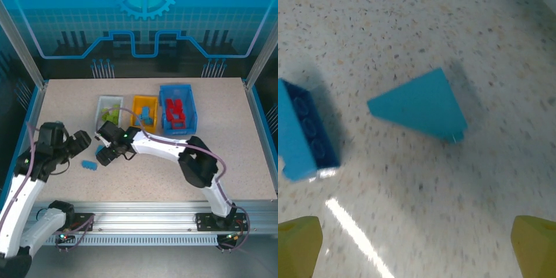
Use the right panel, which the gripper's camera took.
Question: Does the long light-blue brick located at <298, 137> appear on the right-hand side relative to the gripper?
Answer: Nope

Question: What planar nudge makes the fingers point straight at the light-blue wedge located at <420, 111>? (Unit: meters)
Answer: Slide 0.003 m to the right and 0.031 m up.

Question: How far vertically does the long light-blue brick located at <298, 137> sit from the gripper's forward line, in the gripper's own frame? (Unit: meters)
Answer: 0.014 m up.

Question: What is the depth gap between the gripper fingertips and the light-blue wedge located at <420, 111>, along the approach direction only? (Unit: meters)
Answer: 0.056 m ahead.

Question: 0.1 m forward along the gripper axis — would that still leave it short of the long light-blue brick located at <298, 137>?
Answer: Nope

